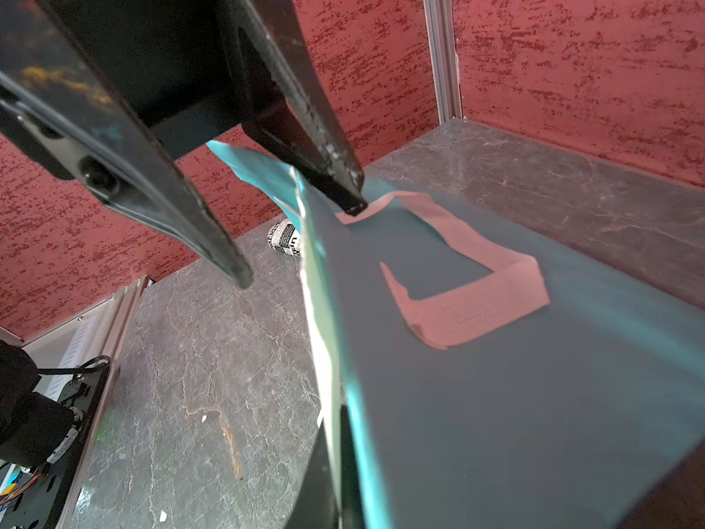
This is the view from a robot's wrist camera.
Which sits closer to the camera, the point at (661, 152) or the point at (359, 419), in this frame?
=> The point at (359, 419)
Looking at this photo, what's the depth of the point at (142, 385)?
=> 0.386 m
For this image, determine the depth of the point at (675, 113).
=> 0.330 m
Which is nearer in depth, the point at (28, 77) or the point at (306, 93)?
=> The point at (28, 77)
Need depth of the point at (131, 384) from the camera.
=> 0.394 m
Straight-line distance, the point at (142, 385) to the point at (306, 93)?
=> 0.450 m
